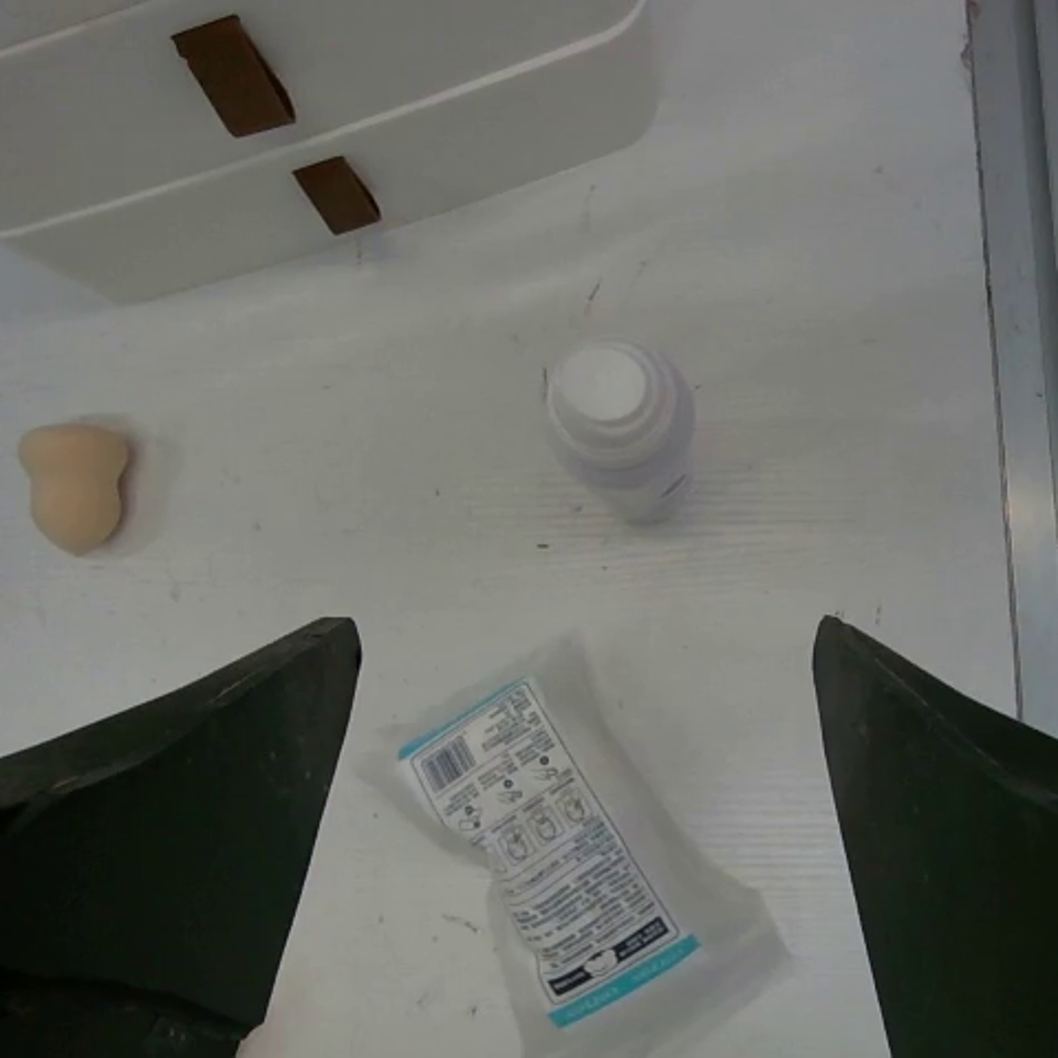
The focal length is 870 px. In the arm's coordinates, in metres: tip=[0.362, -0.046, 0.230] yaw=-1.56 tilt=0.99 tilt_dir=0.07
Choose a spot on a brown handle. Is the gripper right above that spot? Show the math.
Brown handle: at (219, 54)
Where the gripper would land: (652, 632)
Gap right in the image ≈ -0.120 m
Gap up in the image ≈ 0.168 m
Image right, in the arm's axes = (cos(yaw), sin(yaw)) = (cos(-1.56), sin(-1.56)) = (0.011, -1.000)
Image up, in the arm's axes = (-sin(yaw), cos(yaw)) = (1.000, 0.011)
Move = gap right × image right + gap up × image up = -0.120 × (0.011, -1.000) + 0.168 × (1.000, 0.011) = (0.167, 0.122) m
New position = tip + move = (0.362, -0.046) + (0.167, 0.122) = (0.529, 0.076) m
Length of the move = √(0.167² + 0.122²) = 0.207 m
Lined up (within 0.02 m)? 0.207 ≥ 0.02, so no
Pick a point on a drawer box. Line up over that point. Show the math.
Drawer box: at (547, 115)
Where the gripper would land: (652, 632)
Gap right in the image ≈ -0.037 m
Gap up in the image ≈ 0.197 m
Image right, in the arm's axes = (cos(yaw), sin(yaw)) = (cos(-1.56), sin(-1.56)) = (0.011, -1.000)
Image up, in the arm's axes = (-sin(yaw), cos(yaw)) = (1.000, 0.011)
Move = gap right × image right + gap up × image up = -0.037 × (0.011, -1.000) + 0.197 × (1.000, 0.011) = (0.197, 0.039) m
New position = tip + move = (0.362, -0.046) + (0.197, 0.039) = (0.559, -0.007) m
Length of the move = √(0.197² + 0.039²) = 0.201 m
Lined up before moving (within 0.02 m)? 0.201 ≥ 0.02, so no
